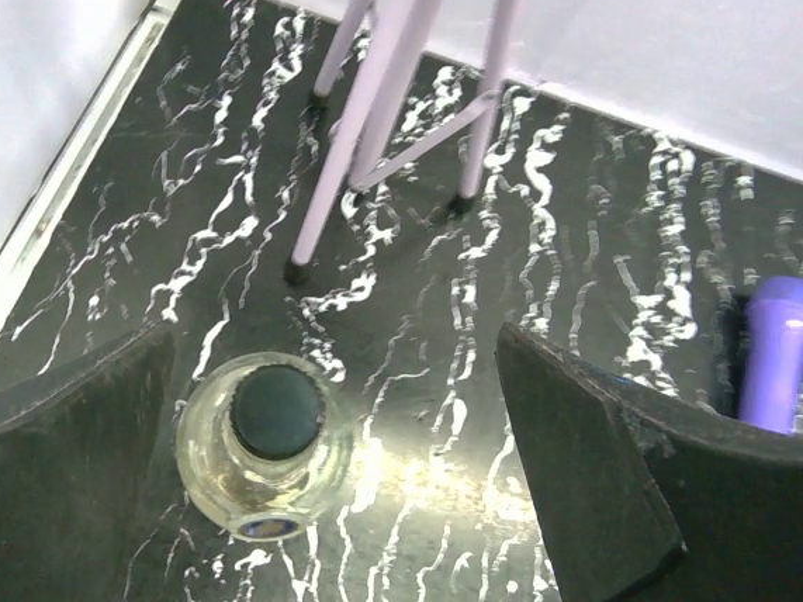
Operator: I need to line up with the black cap. How far sideways? Measure in centimetres.
Robot: 1.8 centimeters left.
